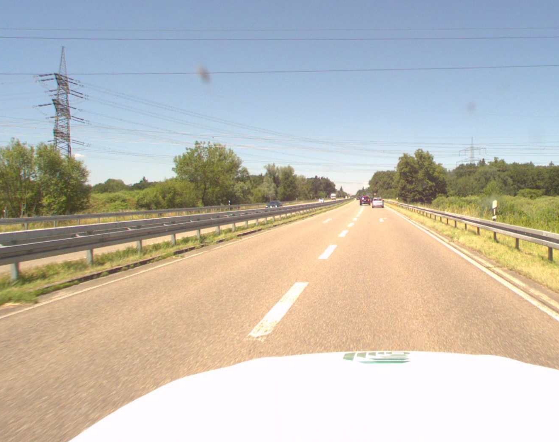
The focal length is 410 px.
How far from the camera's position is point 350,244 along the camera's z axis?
1337 centimetres

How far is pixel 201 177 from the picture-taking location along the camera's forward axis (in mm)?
76966

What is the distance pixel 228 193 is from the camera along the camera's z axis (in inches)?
2997

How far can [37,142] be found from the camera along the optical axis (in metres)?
39.9

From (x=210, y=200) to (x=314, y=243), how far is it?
6596 centimetres

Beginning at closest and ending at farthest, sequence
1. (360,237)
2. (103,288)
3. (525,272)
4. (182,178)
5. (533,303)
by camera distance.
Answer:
(533,303)
(525,272)
(103,288)
(360,237)
(182,178)

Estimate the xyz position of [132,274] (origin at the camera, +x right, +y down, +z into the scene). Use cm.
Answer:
(-292, 108, 973)

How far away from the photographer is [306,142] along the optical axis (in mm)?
55971

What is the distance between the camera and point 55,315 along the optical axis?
6.60 m

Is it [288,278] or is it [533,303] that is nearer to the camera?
[533,303]

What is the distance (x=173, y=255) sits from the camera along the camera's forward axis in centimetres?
1237

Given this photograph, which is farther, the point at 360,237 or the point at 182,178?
the point at 182,178

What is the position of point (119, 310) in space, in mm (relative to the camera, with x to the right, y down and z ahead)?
(-2114, 1222, 6541)

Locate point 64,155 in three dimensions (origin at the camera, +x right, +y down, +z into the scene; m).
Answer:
(-18.94, -6.10, 43.25)

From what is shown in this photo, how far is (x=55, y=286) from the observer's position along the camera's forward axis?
8.44 meters

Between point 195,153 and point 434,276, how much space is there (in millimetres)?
72060

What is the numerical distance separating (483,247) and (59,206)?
38.0 meters

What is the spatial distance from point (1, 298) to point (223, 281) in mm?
3208

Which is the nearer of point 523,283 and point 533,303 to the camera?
point 533,303

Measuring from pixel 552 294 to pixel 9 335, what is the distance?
7.10m

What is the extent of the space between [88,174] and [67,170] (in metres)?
1.58

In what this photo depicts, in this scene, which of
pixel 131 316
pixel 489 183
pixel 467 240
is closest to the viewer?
pixel 131 316

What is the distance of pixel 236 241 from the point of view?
15.9m
